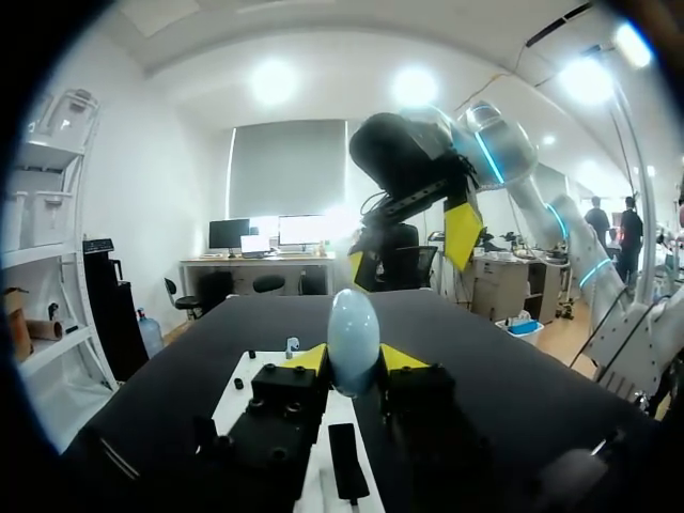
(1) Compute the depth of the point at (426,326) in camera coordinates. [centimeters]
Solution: 43.9 centimeters
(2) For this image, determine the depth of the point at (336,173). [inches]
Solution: 102.2 inches
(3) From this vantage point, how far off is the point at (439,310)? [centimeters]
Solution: 53.0 centimeters
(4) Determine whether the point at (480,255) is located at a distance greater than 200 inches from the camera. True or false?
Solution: false
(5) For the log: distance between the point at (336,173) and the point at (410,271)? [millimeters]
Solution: 1600 millimeters
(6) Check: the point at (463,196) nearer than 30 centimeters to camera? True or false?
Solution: true
